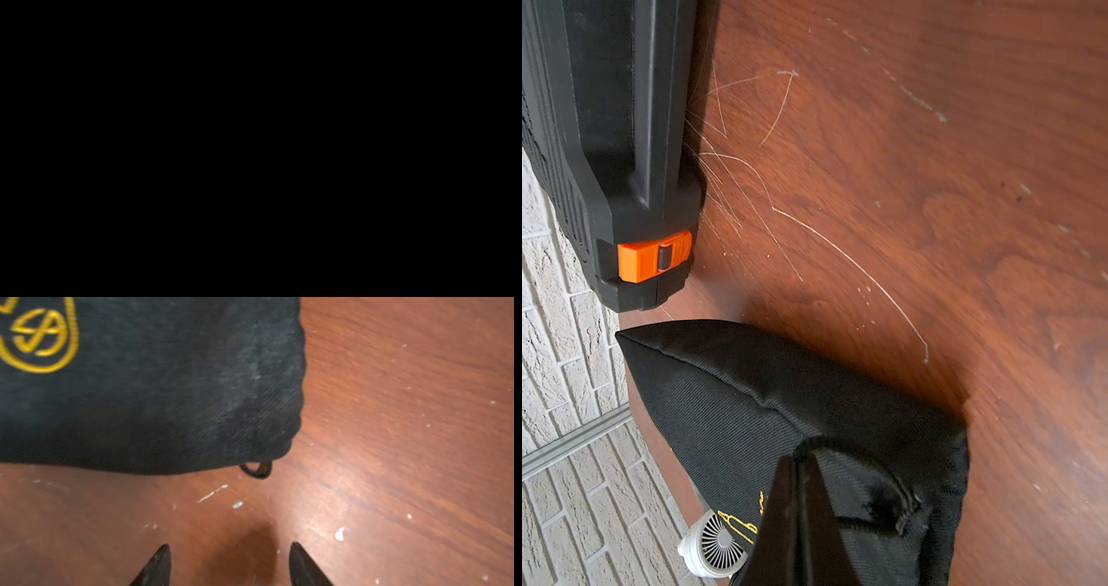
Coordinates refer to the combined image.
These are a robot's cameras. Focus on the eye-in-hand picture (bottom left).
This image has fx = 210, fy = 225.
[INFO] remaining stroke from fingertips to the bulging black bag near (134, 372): 51 millimeters
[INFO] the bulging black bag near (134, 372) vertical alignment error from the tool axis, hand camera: up: 66 millimeters
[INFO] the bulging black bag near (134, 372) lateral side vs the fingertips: left
